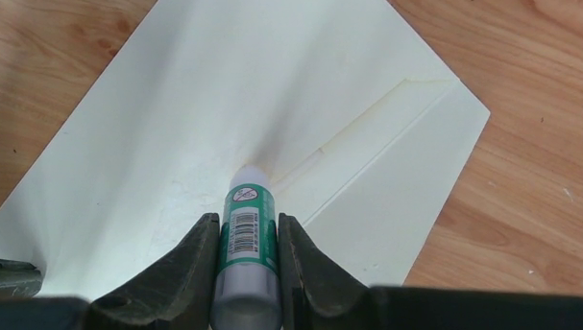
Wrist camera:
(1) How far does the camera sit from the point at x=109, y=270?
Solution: 191 mm
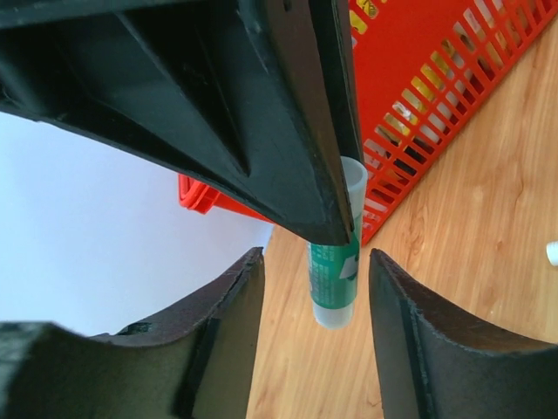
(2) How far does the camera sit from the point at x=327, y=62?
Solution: 100 mm
